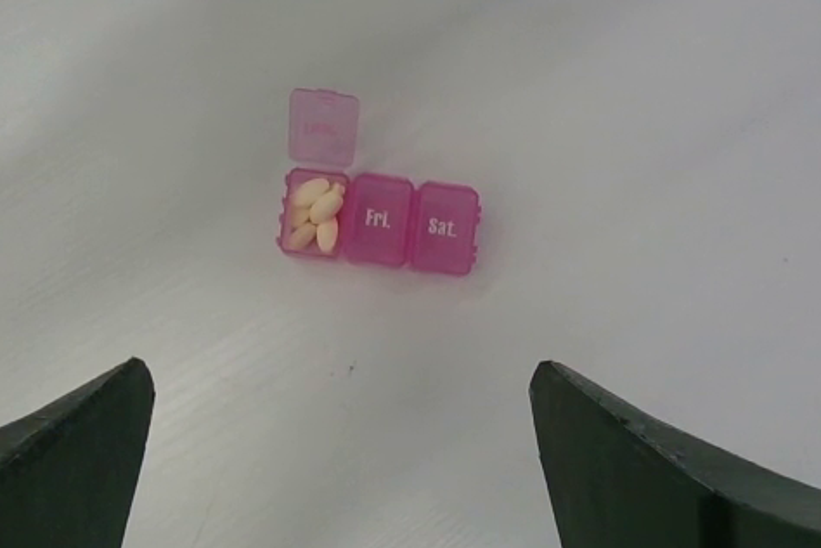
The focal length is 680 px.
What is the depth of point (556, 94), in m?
0.329
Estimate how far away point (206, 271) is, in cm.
31.2
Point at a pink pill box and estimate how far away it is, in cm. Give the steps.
Pixel: (392, 224)
Edges: (291, 170), (476, 194)
Size in pixels = sqrt((476 - 291)^2 + (194 - 170)^2) = 187 px
Actual size ≈ 8.2 cm
Distance from the camera = focal length * actual size / size in pixels = 680 * 8.2 / 187 = 29.8 cm
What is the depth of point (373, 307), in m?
0.311
